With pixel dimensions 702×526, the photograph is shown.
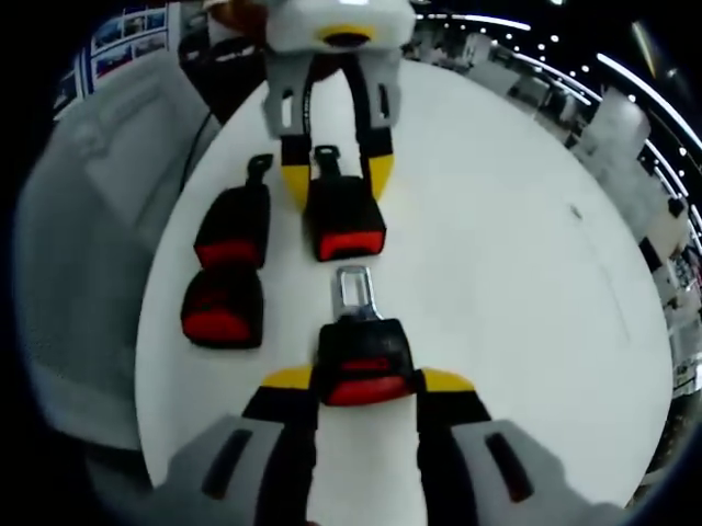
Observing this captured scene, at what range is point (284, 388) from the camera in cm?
8.4

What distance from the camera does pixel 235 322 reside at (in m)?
0.112

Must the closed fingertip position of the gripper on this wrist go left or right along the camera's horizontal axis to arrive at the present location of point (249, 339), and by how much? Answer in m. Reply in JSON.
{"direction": "left", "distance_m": 0.066}

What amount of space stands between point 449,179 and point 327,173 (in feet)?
0.477

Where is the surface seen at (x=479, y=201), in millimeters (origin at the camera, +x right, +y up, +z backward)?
(142, 80, -236)

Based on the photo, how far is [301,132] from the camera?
5.32 inches

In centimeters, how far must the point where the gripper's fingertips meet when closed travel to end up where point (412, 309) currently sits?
5.9

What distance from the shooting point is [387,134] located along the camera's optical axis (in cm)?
15.2

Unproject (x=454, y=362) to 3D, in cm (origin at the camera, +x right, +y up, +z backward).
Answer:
(6.6, -6.4, -14.2)

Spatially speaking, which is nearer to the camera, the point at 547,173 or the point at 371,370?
the point at 371,370

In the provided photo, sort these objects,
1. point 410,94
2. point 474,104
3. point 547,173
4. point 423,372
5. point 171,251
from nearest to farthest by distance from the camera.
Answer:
point 423,372 → point 171,251 → point 547,173 → point 410,94 → point 474,104

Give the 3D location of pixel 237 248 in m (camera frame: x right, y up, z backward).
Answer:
(-0.077, 0.014, -0.134)

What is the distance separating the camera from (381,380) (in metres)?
0.109

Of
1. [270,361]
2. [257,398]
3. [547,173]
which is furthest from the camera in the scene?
[547,173]

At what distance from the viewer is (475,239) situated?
202mm

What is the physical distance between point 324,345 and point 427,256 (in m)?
0.110

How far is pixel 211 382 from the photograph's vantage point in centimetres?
11.5

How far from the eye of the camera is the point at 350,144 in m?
0.264

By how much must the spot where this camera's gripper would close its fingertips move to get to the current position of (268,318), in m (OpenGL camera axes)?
(-0.064, 0.029, -0.018)

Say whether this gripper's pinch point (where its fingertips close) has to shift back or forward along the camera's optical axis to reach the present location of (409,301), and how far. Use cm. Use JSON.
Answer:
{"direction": "forward", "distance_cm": 3.6}

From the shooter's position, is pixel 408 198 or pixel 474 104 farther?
pixel 474 104

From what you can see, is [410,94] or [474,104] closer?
[410,94]

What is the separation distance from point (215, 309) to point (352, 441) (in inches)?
4.31

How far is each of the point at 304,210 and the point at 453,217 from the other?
0.467ft

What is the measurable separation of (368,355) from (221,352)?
0.317 feet

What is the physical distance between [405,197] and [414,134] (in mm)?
165

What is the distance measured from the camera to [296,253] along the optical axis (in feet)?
0.563
